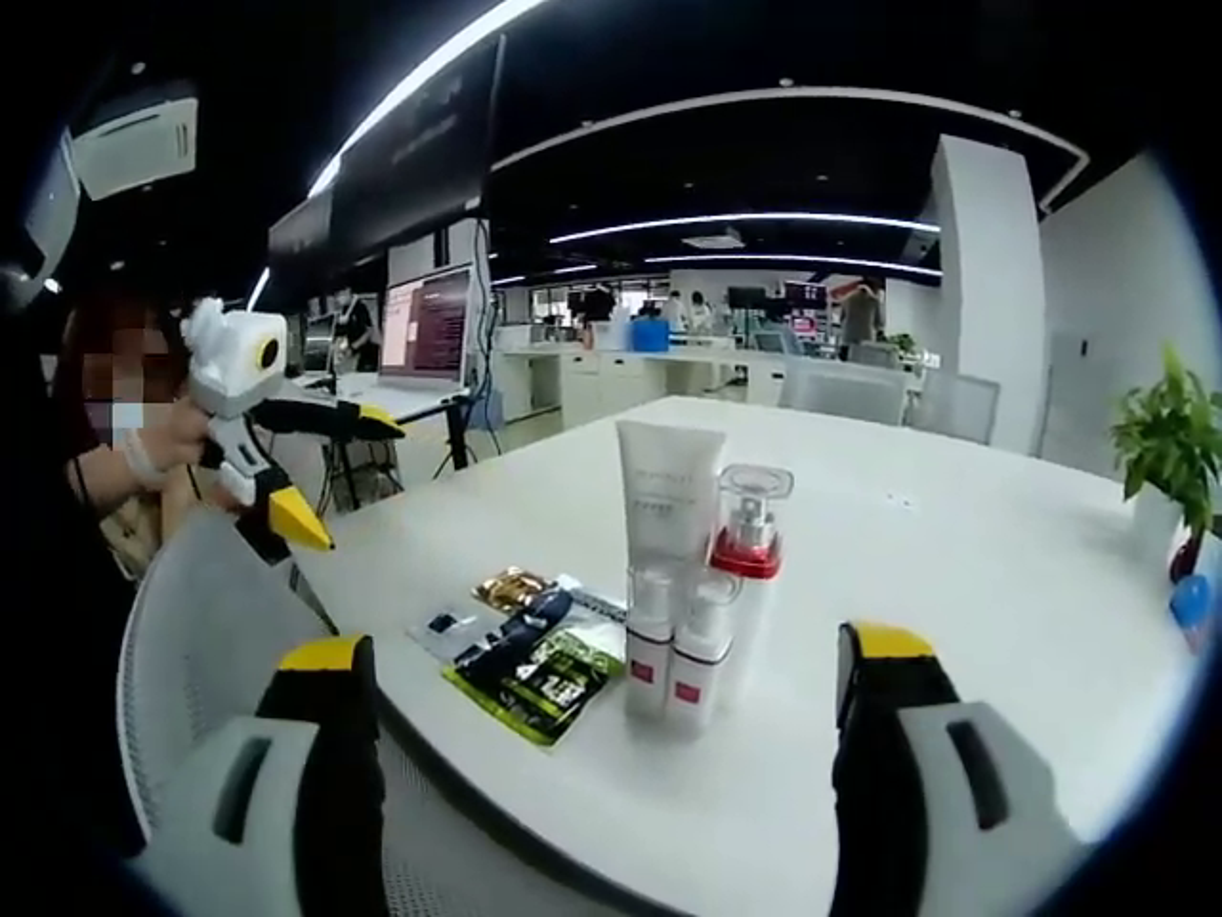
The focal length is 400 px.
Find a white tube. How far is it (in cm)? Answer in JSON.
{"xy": [669, 463], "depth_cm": 20.9}
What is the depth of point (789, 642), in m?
0.281
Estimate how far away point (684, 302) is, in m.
5.029
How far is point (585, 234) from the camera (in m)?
4.738
